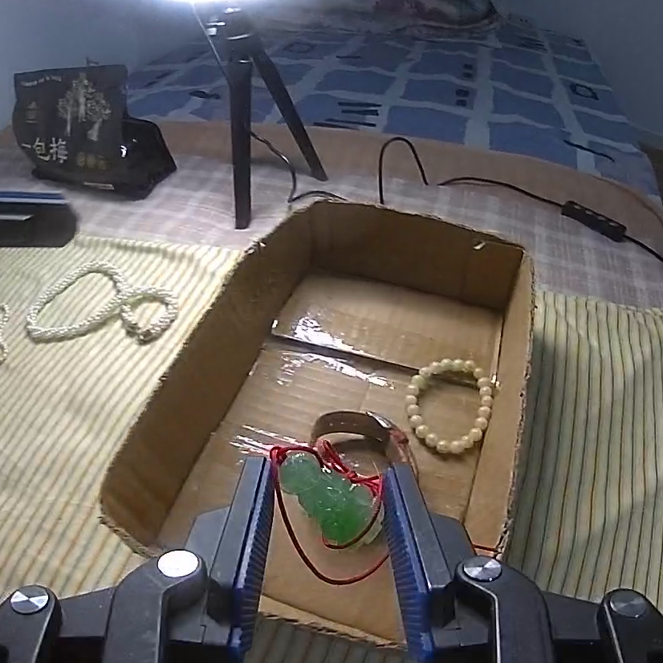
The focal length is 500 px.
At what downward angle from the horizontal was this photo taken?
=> 47 deg.
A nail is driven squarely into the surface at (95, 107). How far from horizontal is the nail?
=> 19 deg.
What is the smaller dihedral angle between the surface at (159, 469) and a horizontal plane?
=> 80 deg.
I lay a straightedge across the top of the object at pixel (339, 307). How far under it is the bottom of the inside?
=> 5.5 centimetres.
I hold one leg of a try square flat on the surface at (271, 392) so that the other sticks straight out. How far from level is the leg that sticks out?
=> 89 deg.
